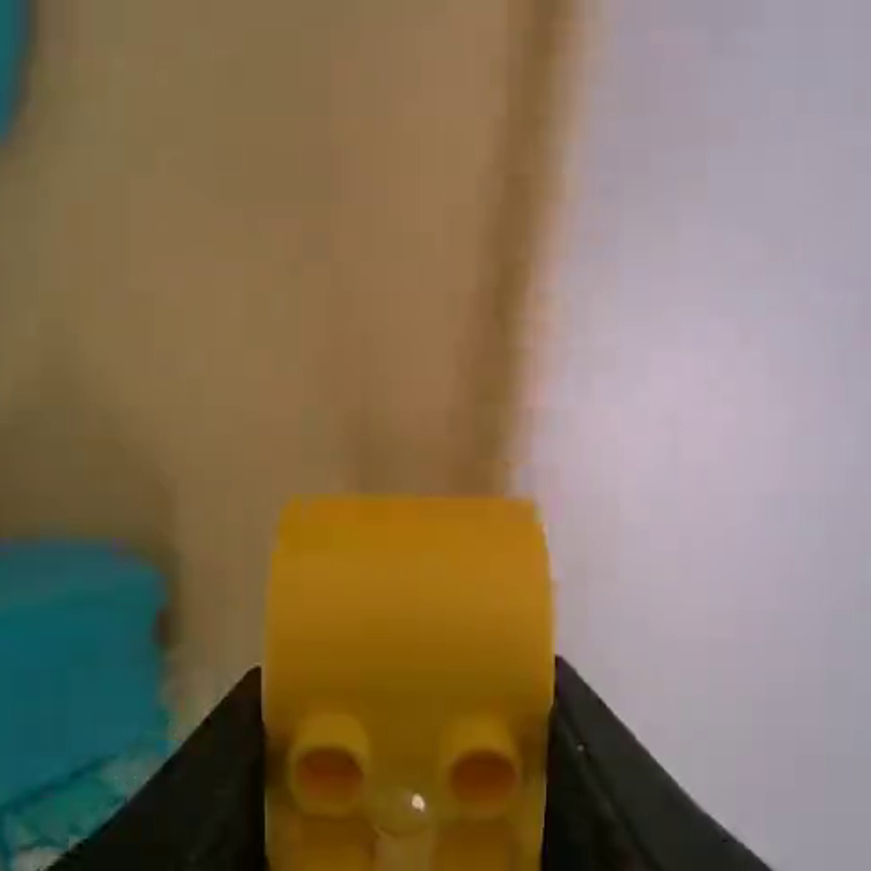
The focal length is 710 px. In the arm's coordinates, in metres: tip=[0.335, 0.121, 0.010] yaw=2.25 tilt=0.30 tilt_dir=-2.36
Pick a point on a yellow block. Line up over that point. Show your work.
Yellow block: at (407, 636)
Where the gripper would land: (407, 699)
Offset right in the image ≈ 0.001 m
Offset up in the image ≈ 0.017 m
Image right, in the arm's axes = (cos(yaw), sin(yaw)) = (cos(2.25), sin(2.25)) = (-0.628, 0.778)
Image up, in the arm's axes = (-sin(yaw), cos(yaw)) = (-0.778, -0.628)
Move = offset right * image right + offset up * image up = 0.001 * (-0.628, 0.778) + 0.017 * (-0.778, -0.628) = (-0.014, -0.010) m
Goal = tip + move = (0.335, 0.121) + (-0.014, -0.010) = (0.321, 0.111) m
Distance to move = sqrt((-0.014)^2 + (-0.010)^2) = 0.017 m
Lined up already (within 0.02 m)? 0.017 < 0.02, so yes
